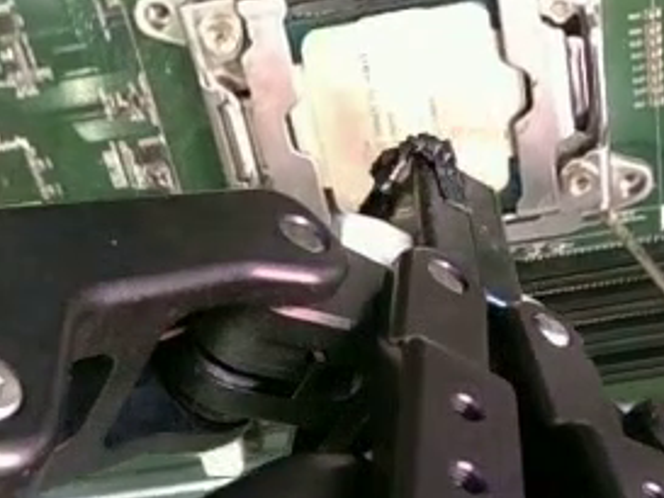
Relative to the spot at pixel (324,479), how far back does the spot at pixel (295,239) sit?
A. 0.8cm
B. 2.7cm
C. 1.5cm

B

what is distance of the spot at pixel (631,261) to the camera
A. 22.7cm
B. 15.8cm

A

Let me know the depth of the spot at pixel (105,251).
A. 16.9cm
B. 9.6cm

B

I'd like the distance from the camera to the spot at pixel (212,156).
A. 45.6cm
B. 21.9cm

B

